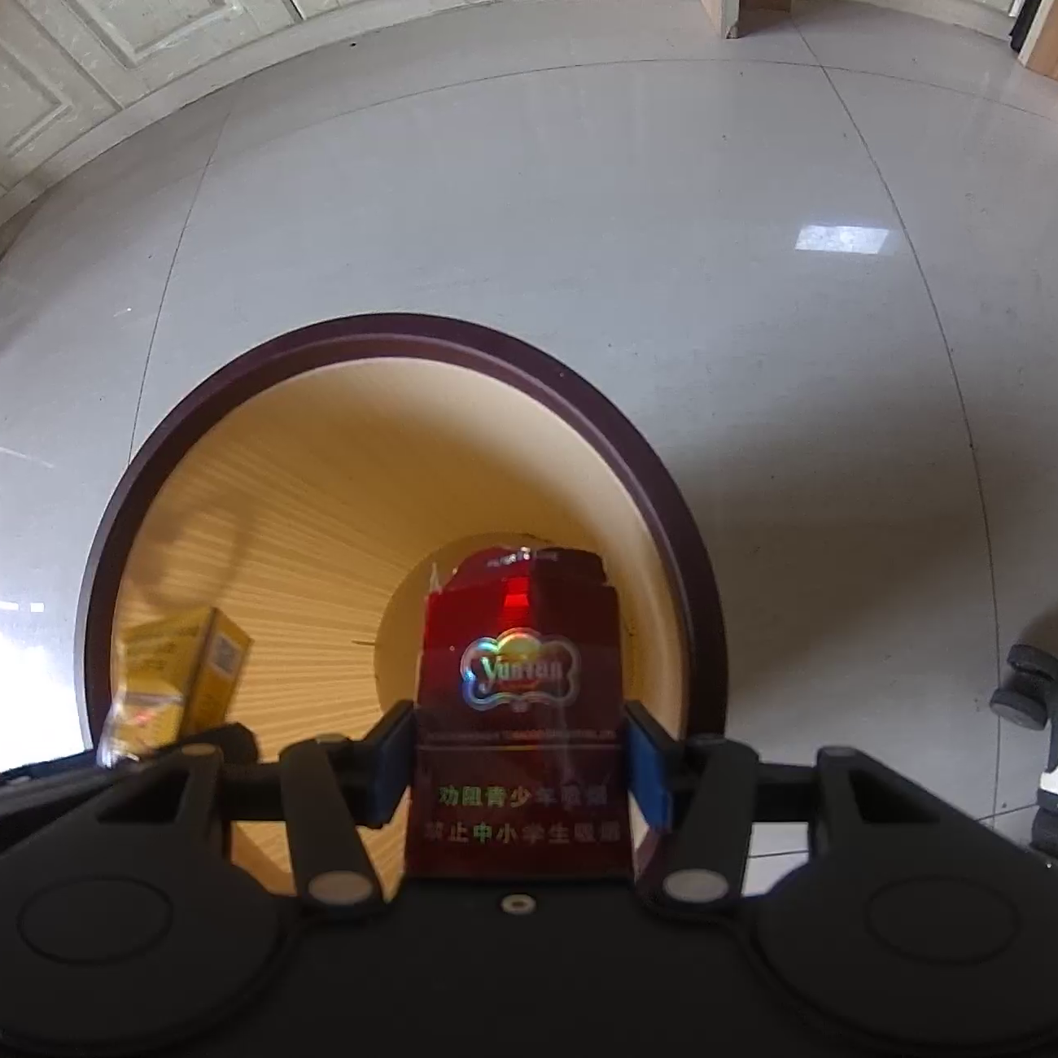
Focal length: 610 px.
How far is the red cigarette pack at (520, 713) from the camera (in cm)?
12.6
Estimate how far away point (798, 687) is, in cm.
37.6
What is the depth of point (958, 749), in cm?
34.2
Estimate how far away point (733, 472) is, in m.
0.406
